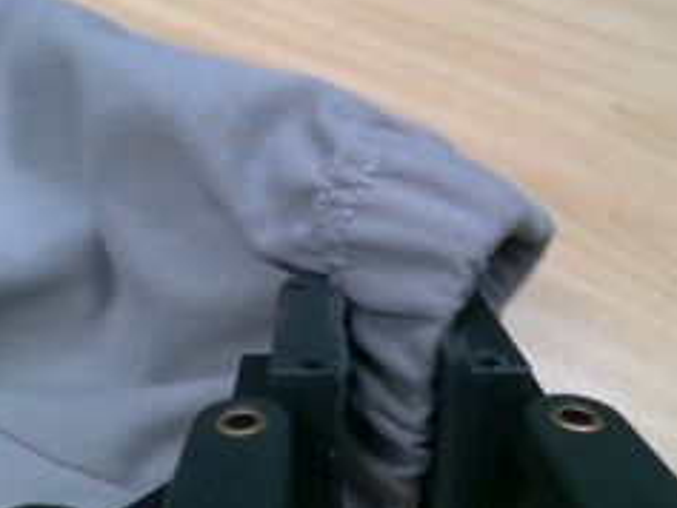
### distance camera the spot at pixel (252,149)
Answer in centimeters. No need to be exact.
13 centimeters.

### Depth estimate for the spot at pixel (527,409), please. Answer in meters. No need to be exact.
0.07 meters.

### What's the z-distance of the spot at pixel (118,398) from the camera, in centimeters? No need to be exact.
15 centimeters.

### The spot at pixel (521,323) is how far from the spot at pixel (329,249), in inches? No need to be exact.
4 inches.

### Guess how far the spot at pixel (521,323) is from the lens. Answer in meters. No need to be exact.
0.18 meters.

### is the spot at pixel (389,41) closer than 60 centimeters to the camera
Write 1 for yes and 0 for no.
1

